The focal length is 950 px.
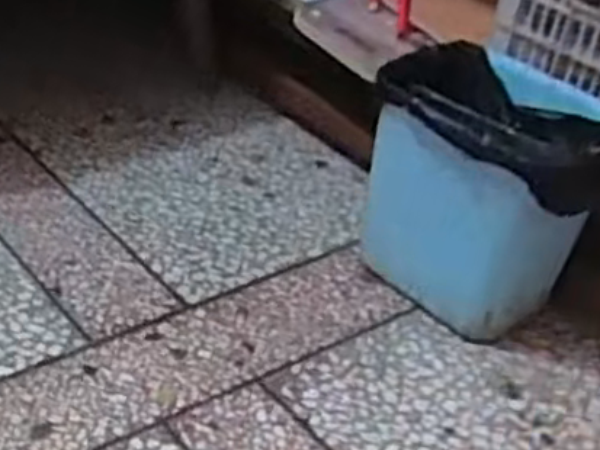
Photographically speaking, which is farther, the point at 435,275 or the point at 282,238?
the point at 282,238

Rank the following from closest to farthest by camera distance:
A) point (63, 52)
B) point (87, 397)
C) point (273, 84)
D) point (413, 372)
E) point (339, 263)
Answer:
1. point (87, 397)
2. point (413, 372)
3. point (339, 263)
4. point (63, 52)
5. point (273, 84)

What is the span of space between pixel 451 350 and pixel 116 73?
0.701m

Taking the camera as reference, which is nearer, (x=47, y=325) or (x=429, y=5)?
(x=47, y=325)

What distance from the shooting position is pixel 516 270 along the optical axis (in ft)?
3.828

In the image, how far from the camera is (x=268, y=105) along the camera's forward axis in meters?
1.674

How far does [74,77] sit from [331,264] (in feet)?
1.714

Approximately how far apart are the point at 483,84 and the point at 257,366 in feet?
1.397

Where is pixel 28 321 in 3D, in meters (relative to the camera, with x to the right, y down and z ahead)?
(-0.334, 0.118, 1.138)

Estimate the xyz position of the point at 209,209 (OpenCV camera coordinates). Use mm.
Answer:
(-133, -22, 1397)

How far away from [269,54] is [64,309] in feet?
2.218

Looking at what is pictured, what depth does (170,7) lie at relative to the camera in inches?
60.13

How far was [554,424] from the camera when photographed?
1135mm

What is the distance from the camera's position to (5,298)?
3.829 ft

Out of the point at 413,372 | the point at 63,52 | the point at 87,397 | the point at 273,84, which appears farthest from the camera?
the point at 273,84

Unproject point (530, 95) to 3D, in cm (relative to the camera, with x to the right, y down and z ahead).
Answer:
(27.9, -15.7, 126.4)

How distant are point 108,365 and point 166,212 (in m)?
0.339

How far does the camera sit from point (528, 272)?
3.828 ft

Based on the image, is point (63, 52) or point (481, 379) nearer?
point (481, 379)

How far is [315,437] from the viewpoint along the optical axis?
1054mm

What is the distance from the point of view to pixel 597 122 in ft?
3.893

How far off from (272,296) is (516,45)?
1.431 feet

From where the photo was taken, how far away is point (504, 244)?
1141mm
